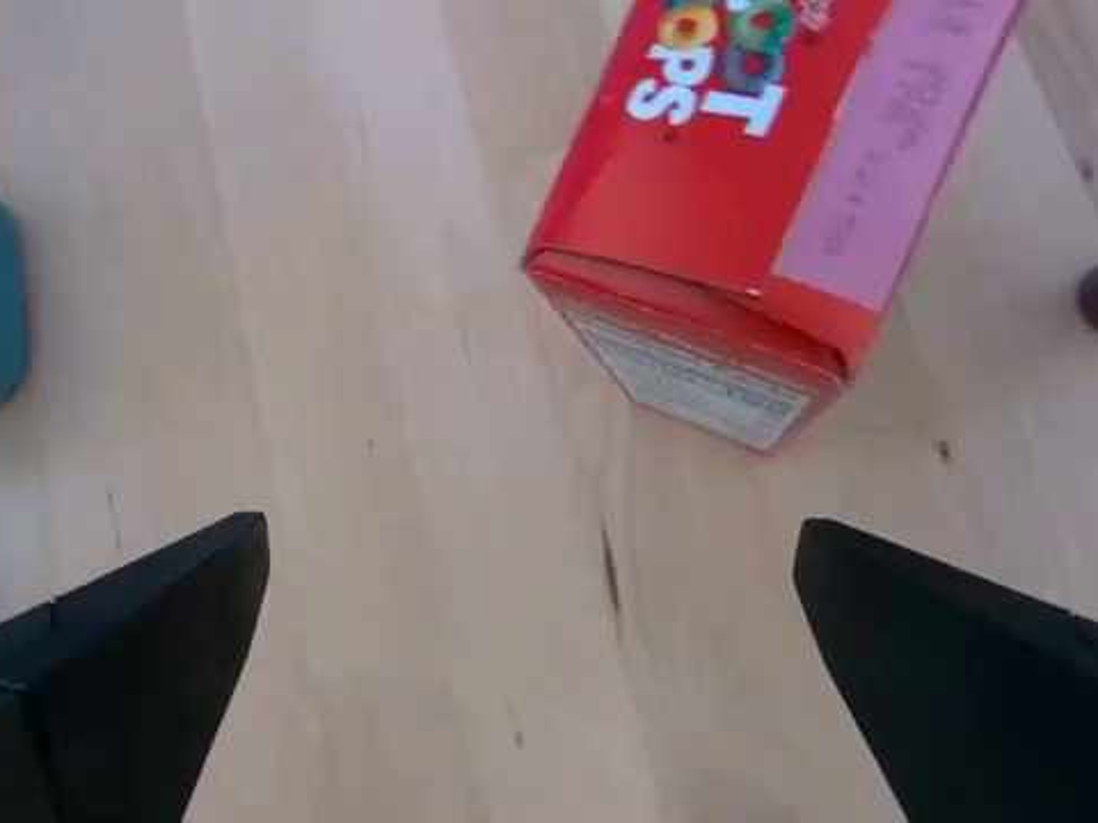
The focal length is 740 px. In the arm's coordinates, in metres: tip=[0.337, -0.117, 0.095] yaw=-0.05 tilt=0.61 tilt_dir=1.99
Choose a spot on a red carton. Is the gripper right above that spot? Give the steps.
Red carton: pixel (769, 133)
Spot straight below the gripper: (611, 552)
Offset right in the image ≈ 0.036 m
Offset up in the image ≈ 0.047 m
Image right, in the arm's axes = (cos(yaw), sin(yaw)) = (cos(-0.05), sin(-0.05)) = (0.999, -0.050)
Image up, in the arm's axes = (-sin(yaw), cos(yaw)) = (0.050, 0.999)
Move = offset right · image right + offset up · image up = 0.036 · (0.999, -0.050) + 0.047 · (0.050, 0.999) = (0.038, 0.045) m
Goal = tip + move = (0.337, -0.117) + (0.038, 0.045) = (0.375, -0.072) m
Distance to move = √(0.038² + 0.045²) = 0.059 m
Lined up (within 0.02 m)? 0.059 ≥ 0.02, so no
